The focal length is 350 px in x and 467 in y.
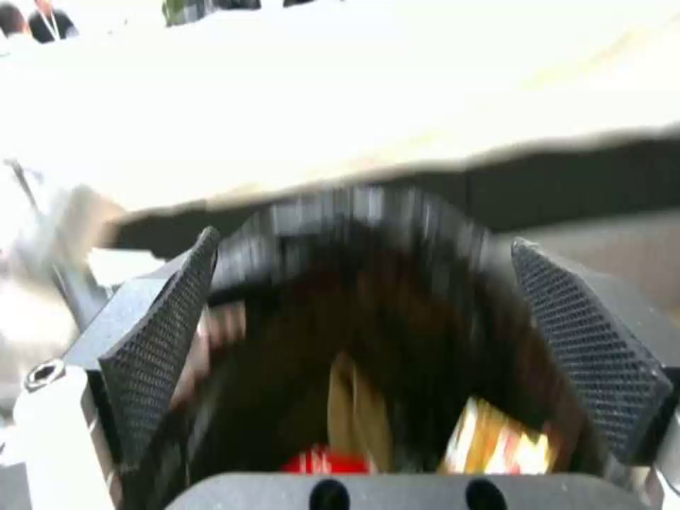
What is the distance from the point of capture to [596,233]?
0.564 m

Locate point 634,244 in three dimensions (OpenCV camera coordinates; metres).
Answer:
(0.499, -0.012, 0.571)

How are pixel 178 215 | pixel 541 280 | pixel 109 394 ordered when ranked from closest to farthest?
pixel 109 394, pixel 541 280, pixel 178 215

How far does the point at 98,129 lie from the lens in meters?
0.550

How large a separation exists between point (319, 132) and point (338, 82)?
6.5cm

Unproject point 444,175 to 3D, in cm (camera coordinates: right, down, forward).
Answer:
(17.9, -10.0, 58.4)

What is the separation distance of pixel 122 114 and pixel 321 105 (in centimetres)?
32.0

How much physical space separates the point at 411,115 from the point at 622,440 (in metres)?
0.490

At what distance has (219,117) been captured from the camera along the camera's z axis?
0.545 m

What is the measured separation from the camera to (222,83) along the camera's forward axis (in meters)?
0.535

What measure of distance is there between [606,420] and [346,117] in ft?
1.584

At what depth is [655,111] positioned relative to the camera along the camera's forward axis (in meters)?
0.511

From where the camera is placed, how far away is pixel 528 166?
22.12 inches

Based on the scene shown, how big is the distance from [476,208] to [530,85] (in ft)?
0.534

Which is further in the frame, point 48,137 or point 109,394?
point 48,137

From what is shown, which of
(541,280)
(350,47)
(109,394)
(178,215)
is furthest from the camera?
(178,215)

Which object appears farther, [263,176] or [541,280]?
[263,176]

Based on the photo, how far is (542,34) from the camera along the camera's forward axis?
47.6 cm

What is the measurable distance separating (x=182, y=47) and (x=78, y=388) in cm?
56.7

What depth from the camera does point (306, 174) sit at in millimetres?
593

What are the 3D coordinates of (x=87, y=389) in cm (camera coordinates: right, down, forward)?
(-5.1, 2.1, 6.8)

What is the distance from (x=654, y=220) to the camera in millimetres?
561

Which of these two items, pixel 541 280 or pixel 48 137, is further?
pixel 48 137
